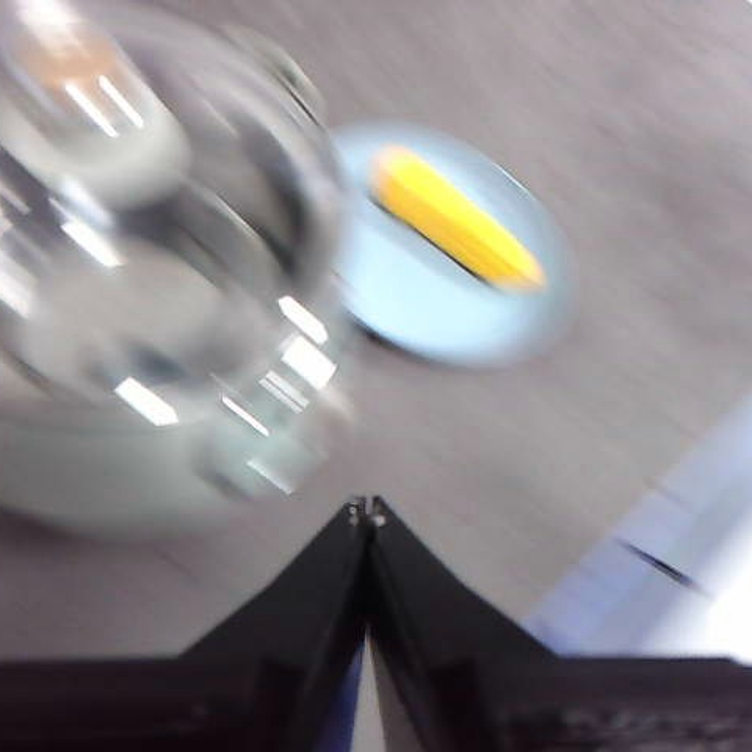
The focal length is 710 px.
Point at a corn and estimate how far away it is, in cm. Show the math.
Pixel: (456, 220)
Edge pixels: (375, 164), (539, 284)
Apparent size = √((539 − 375)² + (284 − 164)²) = 203 px
Real size ≈ 15.2 cm
Depth = focal length × real size / apparent size = 710 × 15.2 / 203 = 53.2 cm
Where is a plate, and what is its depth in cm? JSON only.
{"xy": [401, 300], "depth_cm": 50.6}
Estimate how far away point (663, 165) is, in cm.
64.9
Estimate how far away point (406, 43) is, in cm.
66.0
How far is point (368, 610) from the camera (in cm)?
11.5
